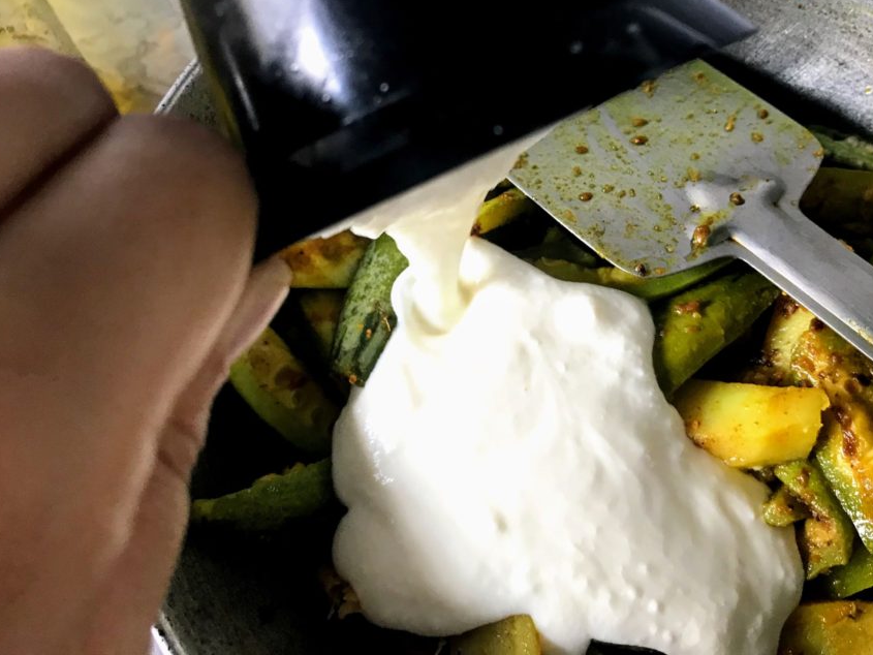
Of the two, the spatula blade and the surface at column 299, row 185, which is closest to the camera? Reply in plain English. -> That would be the surface at column 299, row 185.
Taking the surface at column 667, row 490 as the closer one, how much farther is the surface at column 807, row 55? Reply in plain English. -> Close to 5.9 cm.
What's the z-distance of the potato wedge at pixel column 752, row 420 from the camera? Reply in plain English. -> I'd estimate 30.1 cm.
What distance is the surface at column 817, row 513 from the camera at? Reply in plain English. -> About 30.5 cm.
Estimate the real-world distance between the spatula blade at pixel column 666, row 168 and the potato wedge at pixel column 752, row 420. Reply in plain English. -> Estimated: 6.7 cm.
